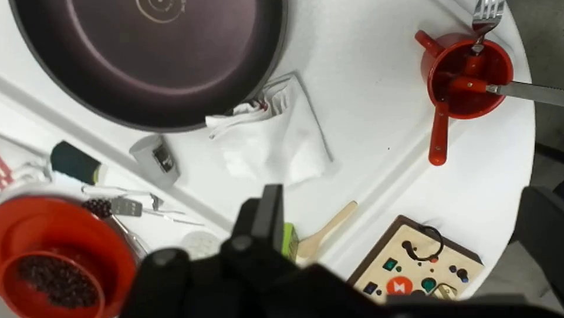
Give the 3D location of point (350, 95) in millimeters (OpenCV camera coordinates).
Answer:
(90, -83, 555)

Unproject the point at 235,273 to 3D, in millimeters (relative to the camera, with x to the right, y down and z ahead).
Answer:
(-11, 28, 106)

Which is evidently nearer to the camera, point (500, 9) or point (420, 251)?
point (500, 9)

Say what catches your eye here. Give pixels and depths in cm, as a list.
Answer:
- wooden utensil (328, 230): 63.8 cm
- knife (558, 99): 40.6 cm
- table (479, 168): 57.6 cm
- fork (487, 26): 40.2 cm
- frying pan (147, 44): 56.2 cm
- red plate (23, 221): 70.4 cm

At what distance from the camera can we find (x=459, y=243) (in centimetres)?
63.0

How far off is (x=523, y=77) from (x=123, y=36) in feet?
1.670

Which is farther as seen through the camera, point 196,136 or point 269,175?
point 196,136

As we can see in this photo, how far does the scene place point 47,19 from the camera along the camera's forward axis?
0.539m

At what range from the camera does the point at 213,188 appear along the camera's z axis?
64.9cm

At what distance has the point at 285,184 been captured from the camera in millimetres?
587

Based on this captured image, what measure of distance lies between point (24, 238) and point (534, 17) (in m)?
1.314

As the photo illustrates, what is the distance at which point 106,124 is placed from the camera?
0.625 meters

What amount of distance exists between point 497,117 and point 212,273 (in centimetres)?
53.6

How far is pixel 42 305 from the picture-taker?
75.0 centimetres

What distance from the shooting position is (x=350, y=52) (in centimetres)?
53.2

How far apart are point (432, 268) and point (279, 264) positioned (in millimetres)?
585

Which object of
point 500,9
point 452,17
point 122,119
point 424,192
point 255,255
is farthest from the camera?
point 424,192

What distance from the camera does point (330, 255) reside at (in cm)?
64.6
